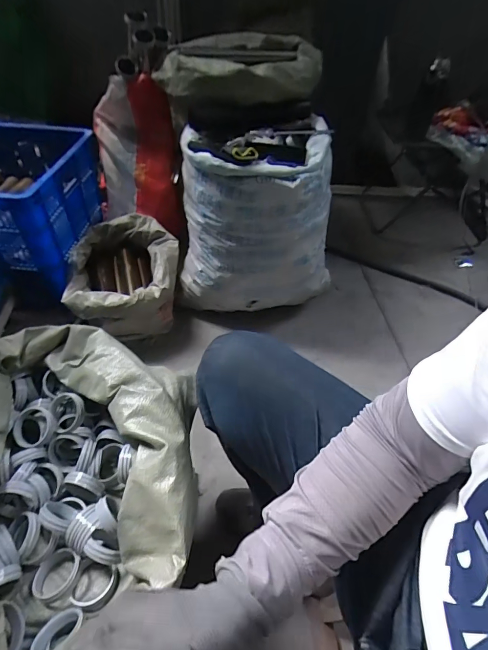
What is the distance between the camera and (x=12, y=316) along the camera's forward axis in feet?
3.63

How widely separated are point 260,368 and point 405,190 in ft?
5.01

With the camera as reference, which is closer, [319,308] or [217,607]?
[217,607]

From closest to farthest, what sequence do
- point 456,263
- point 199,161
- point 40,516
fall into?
point 40,516, point 199,161, point 456,263

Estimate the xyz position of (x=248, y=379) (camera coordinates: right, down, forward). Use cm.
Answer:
(0.5, 7.0, 48.6)

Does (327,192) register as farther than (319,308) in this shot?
No

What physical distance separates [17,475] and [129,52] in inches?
46.42

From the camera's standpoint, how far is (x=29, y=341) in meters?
0.60

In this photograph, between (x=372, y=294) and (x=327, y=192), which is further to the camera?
(x=372, y=294)

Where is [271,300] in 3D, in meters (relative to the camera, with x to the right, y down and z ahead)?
(0.083, -0.074, 1.143)

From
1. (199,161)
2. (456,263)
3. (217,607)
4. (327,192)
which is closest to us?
(217,607)

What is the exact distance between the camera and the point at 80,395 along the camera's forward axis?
1.922 feet

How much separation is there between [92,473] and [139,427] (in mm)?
119

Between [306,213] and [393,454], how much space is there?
71.2 centimetres

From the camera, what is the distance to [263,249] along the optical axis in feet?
3.19

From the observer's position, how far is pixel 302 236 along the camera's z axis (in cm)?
99.8

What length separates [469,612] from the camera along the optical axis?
0.893ft

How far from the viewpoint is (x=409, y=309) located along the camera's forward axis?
4.235 feet

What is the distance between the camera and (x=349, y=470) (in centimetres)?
36.0

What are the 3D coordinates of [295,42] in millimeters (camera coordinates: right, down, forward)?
(147, -814, 1077)

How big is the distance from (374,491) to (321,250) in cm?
81.9

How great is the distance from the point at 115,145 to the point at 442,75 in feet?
3.28

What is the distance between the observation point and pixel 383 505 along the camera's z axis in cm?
34.5
